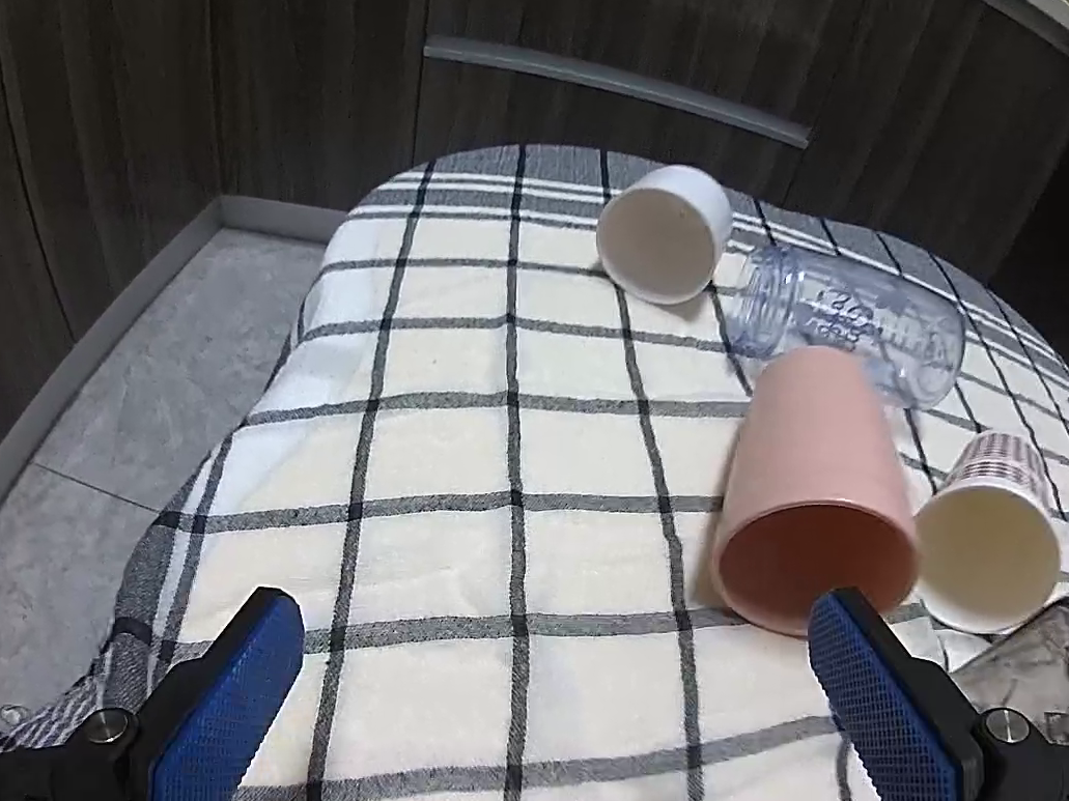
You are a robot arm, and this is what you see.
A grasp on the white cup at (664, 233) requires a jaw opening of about 0.066 metres.
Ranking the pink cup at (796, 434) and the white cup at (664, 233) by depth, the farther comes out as the white cup.
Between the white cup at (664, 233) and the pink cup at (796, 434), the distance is 0.156 metres.
